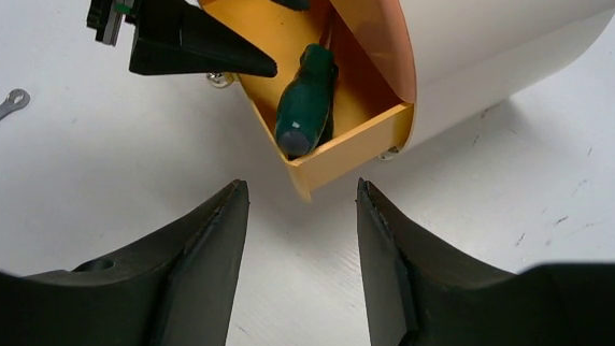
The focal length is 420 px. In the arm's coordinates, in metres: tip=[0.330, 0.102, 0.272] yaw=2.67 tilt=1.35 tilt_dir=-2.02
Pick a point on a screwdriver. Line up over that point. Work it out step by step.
Screwdriver: at (303, 129)
Going straight down, the gripper lands at: (332, 289)
Offset right in the picture: about -0.009 m
Offset up in the picture: about 0.067 m
Picture right, in the arm's axes = (cos(yaw), sin(yaw)) = (cos(2.67), sin(2.67)) = (-0.891, 0.454)
Picture up, in the arm's axes = (-sin(yaw), cos(yaw)) = (-0.454, -0.891)
Move = offset right * picture right + offset up * picture up = -0.009 * (-0.891, 0.454) + 0.067 * (-0.454, -0.891) = (-0.022, -0.064) m
Target = tip + move = (0.330, 0.102) + (-0.022, -0.064) = (0.308, 0.038) m
Distance to move = sqrt((-0.022)^2 + (-0.064)^2) = 0.068 m
Lined up already (within 0.02 m)? 0.068 >= 0.02, so no
